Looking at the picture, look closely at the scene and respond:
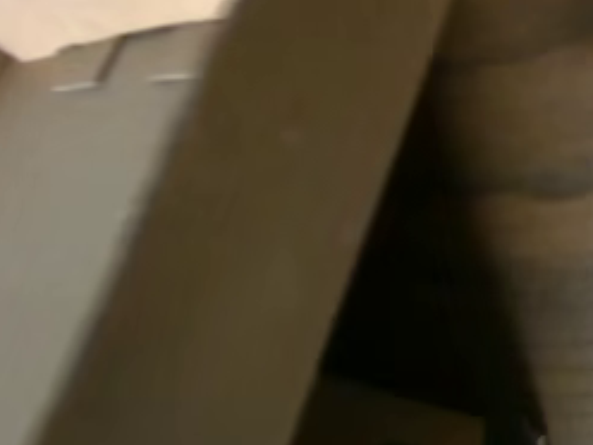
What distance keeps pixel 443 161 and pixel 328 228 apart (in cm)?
4.1

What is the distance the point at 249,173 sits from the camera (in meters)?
0.11

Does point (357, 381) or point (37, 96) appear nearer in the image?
point (357, 381)

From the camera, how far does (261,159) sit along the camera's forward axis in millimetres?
109

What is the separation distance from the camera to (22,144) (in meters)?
0.24

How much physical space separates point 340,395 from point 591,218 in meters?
0.09

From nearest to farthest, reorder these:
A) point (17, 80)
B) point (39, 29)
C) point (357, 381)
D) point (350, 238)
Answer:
1. point (350, 238)
2. point (357, 381)
3. point (39, 29)
4. point (17, 80)

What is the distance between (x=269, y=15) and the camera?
0.11 meters

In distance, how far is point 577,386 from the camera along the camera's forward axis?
14.6 centimetres

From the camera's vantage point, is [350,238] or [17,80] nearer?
[350,238]

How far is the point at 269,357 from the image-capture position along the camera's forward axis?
0.12 m

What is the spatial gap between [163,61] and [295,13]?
0.10 m

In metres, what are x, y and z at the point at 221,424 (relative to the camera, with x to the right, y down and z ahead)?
(-0.010, 0.028, 0.110)

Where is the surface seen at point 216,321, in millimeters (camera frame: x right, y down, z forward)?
(-10, 13, 108)

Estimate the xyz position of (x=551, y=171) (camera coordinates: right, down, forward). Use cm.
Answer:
(4.5, -0.9, 13.3)

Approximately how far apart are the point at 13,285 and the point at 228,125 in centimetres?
12.1

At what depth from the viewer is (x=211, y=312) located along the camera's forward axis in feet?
0.35

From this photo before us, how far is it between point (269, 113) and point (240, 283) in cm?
2.4

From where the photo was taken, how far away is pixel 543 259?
5.56 inches

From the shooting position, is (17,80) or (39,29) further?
(17,80)

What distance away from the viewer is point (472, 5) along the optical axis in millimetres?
133

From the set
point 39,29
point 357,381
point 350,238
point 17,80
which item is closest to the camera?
point 350,238
